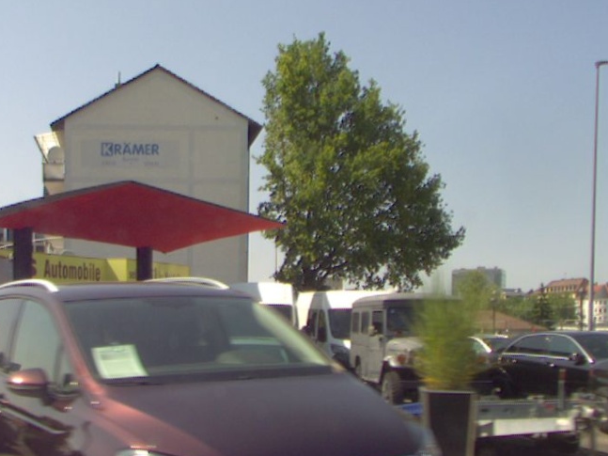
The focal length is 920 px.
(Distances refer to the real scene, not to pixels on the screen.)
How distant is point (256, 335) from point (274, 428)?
1355 mm

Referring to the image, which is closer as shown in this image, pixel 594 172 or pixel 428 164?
pixel 594 172

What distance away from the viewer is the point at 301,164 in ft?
165

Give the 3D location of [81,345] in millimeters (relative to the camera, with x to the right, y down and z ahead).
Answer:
(-1160, 578, 4697)

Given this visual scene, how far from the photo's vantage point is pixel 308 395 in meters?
4.55

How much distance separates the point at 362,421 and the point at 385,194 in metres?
47.1

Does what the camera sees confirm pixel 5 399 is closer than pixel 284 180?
Yes

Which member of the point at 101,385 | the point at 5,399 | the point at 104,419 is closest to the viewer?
the point at 104,419

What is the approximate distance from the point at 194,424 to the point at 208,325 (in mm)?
2147

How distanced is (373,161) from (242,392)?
149ft

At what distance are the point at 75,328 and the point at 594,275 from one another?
31061 millimetres

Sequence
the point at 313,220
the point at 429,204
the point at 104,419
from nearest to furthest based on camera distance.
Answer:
the point at 104,419 < the point at 313,220 < the point at 429,204

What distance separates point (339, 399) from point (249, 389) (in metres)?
0.47

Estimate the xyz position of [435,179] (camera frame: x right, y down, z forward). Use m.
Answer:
(6.75, -2.35, 52.38)

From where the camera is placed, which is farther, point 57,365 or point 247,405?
point 57,365

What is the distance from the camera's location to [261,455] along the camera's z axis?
3810mm

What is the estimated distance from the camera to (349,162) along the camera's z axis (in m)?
49.6

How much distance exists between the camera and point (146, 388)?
433 cm

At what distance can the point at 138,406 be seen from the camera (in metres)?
4.08

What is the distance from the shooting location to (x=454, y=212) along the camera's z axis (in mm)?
54591

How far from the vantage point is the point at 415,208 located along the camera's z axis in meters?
52.5

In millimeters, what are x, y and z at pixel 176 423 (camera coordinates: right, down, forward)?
(-558, 827, 4003)

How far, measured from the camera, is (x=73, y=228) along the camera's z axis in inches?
802
